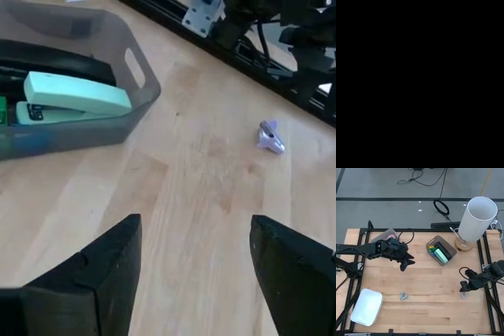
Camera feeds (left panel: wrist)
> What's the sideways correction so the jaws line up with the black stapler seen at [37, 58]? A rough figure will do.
5 inches to the left.
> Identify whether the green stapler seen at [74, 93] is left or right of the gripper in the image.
From what I can see, left.
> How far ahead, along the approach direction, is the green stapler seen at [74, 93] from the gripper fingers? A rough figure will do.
8 inches more.
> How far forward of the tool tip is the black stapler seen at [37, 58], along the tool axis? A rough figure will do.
About 9 inches along the axis.
